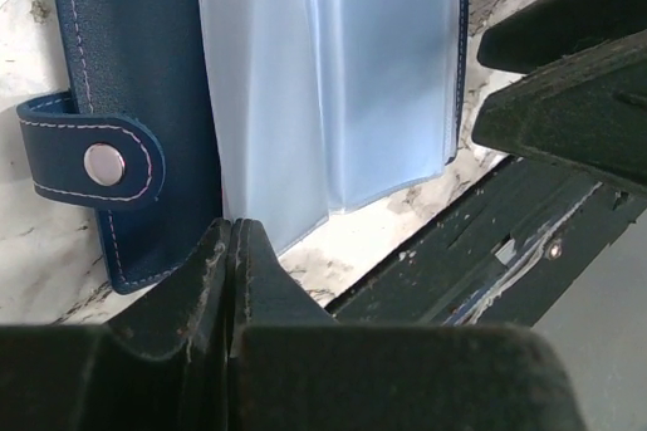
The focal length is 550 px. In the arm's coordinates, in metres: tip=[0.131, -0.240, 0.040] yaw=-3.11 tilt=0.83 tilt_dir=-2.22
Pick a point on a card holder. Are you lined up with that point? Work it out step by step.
Card holder: at (153, 86)
Going straight down, the gripper lands at: (197, 207)
Gap right in the image ≈ -0.013 m
Gap up in the image ≈ 0.037 m
Image right, in the arm's axes = (cos(yaw), sin(yaw)) = (cos(-3.11), sin(-3.11)) = (-1.000, -0.032)
Image up, in the arm's axes = (-sin(yaw), cos(yaw)) = (0.032, -1.000)
Move = gap right * image right + gap up * image up = -0.013 * (-1.000, -0.032) + 0.037 * (0.032, -1.000) = (0.014, -0.037) m
New position = tip + move = (0.131, -0.240) + (0.014, -0.037) = (0.145, -0.277) m
Distance to move = sqrt(0.014^2 + (-0.037)^2) = 0.040 m
Lined up (within 0.02 m)? 0.040 >= 0.02, so no
